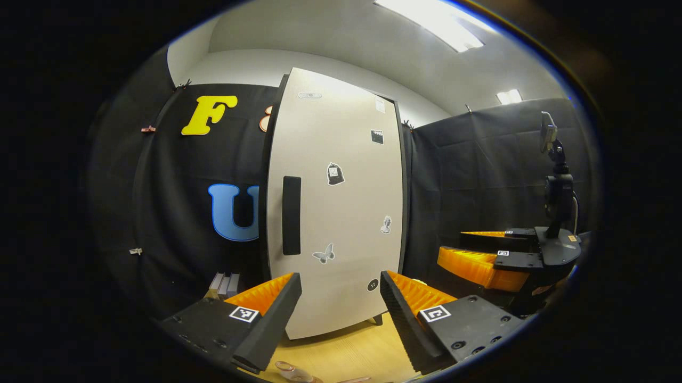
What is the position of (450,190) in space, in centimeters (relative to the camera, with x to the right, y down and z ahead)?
(78.8, -2.7, 102.6)

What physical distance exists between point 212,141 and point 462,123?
158.8cm

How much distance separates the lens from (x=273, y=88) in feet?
2.714

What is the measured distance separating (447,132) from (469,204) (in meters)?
0.630

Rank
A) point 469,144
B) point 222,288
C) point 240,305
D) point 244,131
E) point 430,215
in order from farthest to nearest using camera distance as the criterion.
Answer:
point 430,215
point 469,144
point 244,131
point 222,288
point 240,305

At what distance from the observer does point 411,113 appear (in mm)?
1402

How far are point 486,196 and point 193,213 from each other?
1626 millimetres

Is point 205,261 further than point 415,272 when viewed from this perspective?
No

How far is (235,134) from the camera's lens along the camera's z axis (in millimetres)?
709

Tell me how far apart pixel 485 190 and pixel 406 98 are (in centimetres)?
129.2

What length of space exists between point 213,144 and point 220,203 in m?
0.341

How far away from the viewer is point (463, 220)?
2.982ft

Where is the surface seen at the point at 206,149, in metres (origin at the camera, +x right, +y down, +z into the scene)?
(-0.661, -0.253, 0.630)

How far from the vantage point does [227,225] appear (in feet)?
2.150

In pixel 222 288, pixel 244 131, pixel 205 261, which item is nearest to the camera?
pixel 222 288

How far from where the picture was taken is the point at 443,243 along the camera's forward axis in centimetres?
101.6

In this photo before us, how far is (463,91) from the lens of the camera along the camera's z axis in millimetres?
1188

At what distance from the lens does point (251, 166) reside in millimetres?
739

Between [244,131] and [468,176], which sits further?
[468,176]

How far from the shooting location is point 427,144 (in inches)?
47.94

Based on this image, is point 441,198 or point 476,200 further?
point 441,198

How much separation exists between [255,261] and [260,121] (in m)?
0.824

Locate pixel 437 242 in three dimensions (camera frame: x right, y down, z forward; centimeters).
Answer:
(72.1, 40.3, 105.6)
